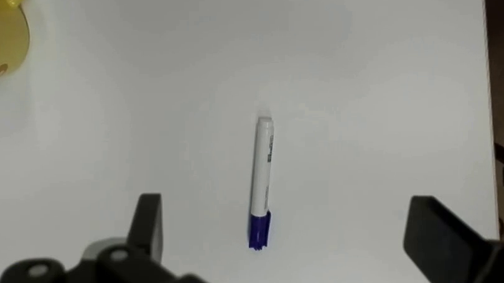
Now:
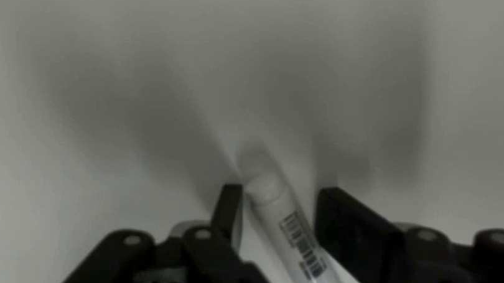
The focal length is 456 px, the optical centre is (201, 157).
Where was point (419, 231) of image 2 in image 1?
on the gripper
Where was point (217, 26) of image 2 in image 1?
[205, 71]
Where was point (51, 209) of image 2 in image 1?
[138, 135]
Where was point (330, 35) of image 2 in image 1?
[244, 77]
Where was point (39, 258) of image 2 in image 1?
[131, 155]
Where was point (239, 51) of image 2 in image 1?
[212, 81]
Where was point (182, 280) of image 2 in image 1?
on the gripper
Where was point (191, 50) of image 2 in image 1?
[195, 79]
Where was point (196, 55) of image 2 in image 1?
[197, 81]
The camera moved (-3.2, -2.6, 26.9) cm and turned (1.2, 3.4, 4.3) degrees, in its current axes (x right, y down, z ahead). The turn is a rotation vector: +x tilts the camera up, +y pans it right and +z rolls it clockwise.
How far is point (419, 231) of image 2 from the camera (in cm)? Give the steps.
Same point in image 1: it moves with the camera, so can't triangulate
Estimated depth ~ 12.6 cm
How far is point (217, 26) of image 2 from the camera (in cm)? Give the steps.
Same point in image 1: (205, 71)
Lens distortion: small
With the camera's turn undone = (205, 71) rotated by (-1.2, -3.4, -4.3) degrees = (172, 82)
Parallax in y = 82 - 26 = 56 px
Pixels from centre = 82 - 157 = -75 px
Depth = (focal length * move down - pixels from centre * move ahead) / parallax = (456 * (-2.6) - (-75) * 26.9) / 56 = (-1185.6 - (-2017.5)) / 56 = 831.9 / 56 = 14.9 cm
